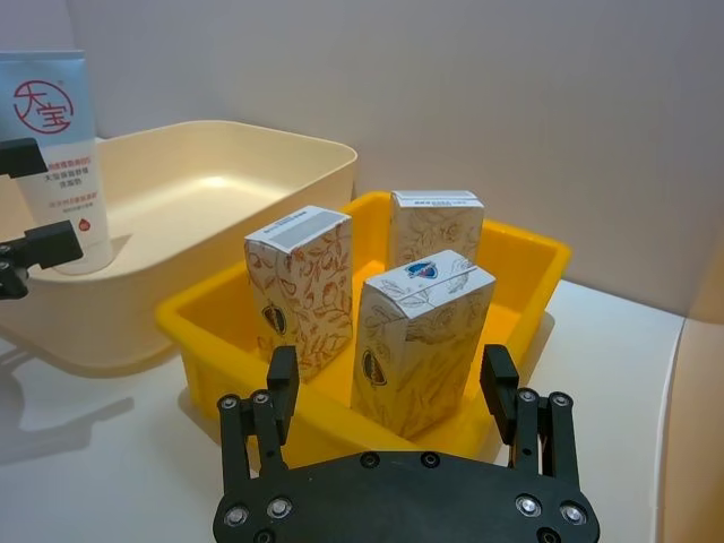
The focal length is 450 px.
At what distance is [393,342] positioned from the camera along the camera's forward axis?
0.21 m

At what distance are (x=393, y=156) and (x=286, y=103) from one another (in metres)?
0.15

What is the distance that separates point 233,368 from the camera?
0.21 meters

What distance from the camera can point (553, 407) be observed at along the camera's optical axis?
0.14 meters

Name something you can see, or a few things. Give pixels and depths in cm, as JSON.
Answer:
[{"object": "red round logo", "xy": [44, 108], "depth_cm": 33.1}]

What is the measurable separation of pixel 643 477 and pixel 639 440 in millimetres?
28

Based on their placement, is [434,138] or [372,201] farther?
[434,138]

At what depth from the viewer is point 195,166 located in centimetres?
57.4

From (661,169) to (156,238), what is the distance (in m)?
0.47

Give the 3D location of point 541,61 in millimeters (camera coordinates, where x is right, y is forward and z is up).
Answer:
(148, 369, 175)

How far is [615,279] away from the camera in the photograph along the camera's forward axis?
16.27 inches

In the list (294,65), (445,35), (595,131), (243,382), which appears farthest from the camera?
(294,65)

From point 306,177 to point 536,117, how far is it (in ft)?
0.88

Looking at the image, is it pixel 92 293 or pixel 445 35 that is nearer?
pixel 92 293

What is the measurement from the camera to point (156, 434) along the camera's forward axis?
25.6 cm

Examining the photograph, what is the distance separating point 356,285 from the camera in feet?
1.30

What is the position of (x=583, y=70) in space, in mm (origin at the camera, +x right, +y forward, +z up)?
(177, 356, 163)

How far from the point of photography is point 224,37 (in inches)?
20.98
